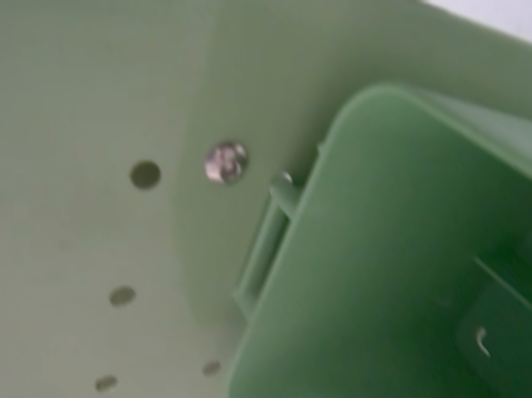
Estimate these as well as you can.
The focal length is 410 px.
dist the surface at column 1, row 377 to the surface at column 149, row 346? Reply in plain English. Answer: ~34 millimeters
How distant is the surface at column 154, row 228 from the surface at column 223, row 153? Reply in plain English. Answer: 21 millimeters
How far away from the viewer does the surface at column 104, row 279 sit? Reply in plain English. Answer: Somewhere near 86 millimeters.
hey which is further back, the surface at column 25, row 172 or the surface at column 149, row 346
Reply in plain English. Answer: It would be the surface at column 149, row 346.
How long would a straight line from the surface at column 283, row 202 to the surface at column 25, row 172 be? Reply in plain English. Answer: That's roughly 49 millimeters.
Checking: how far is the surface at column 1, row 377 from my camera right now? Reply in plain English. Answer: I'd say 88 millimeters.
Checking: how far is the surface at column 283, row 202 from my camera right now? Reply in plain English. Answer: It's about 88 millimeters away.
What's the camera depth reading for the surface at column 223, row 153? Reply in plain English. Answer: 82 millimeters or so.
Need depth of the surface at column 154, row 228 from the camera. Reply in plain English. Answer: 84 millimeters, roughly.
